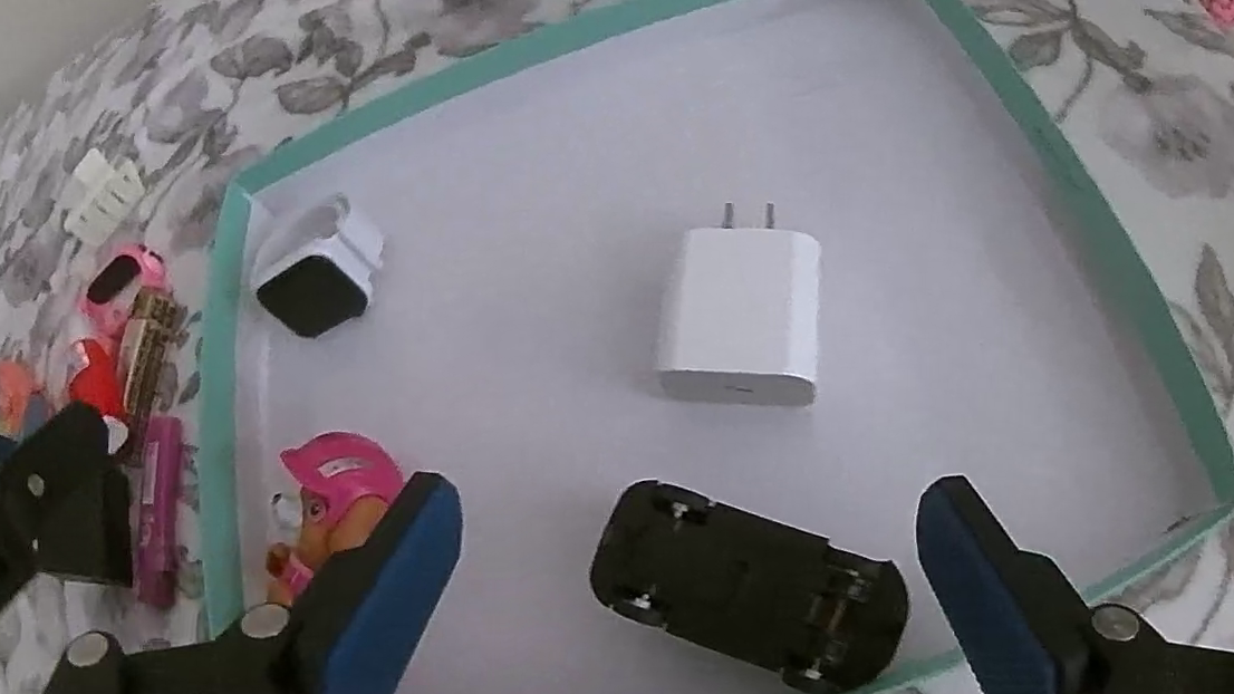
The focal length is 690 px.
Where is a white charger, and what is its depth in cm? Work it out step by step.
Location: (741, 305)
Opposite edges: (666, 298), (818, 307)
Size in pixels = sqrt((818 - 666)^2 + (307 - 298)^2) = 152 px
Real size: about 4.0 cm
Distance = focal length * real size / size in pixels = 690 * 4.0 / 152 = 18.2 cm
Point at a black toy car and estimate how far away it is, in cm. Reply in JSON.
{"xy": [748, 587], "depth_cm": 14.6}
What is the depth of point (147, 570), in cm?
19.5
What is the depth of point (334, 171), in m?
0.255
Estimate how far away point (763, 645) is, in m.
0.139
